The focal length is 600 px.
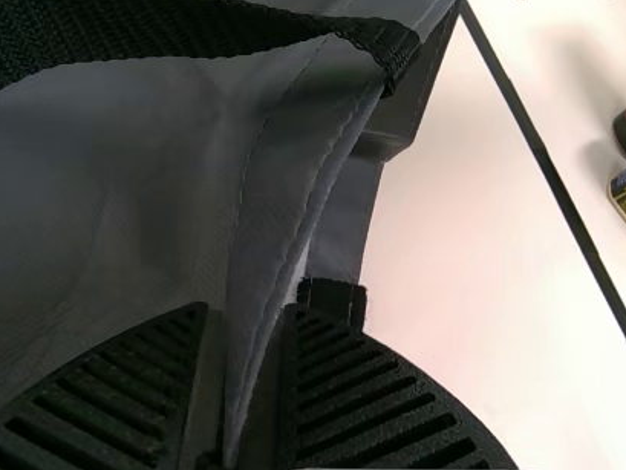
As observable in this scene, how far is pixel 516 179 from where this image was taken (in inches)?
19.66

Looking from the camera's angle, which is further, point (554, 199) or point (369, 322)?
point (554, 199)

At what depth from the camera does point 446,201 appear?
18.09 inches

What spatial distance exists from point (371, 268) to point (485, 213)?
0.120 meters

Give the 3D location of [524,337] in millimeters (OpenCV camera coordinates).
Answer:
(155, 76, 441)

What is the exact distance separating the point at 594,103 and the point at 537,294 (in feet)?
0.764

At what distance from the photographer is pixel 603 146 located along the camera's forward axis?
1.864 feet

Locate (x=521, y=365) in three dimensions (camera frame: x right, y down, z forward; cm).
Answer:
(14.9, 9.4, 43.0)

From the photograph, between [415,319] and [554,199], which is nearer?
[415,319]

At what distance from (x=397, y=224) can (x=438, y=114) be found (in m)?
0.116

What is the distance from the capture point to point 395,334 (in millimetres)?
398

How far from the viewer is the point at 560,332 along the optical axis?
0.457 meters

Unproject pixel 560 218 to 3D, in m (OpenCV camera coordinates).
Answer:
(0.206, -0.013, 0.505)

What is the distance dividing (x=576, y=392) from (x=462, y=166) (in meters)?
0.191

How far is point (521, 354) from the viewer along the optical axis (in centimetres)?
43.3

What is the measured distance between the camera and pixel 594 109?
584 mm

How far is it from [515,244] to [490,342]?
8.8 centimetres

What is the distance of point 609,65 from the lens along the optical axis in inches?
24.48

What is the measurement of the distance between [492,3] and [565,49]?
0.088 meters

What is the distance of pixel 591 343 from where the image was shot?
466 millimetres

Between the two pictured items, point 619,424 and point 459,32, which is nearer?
point 619,424
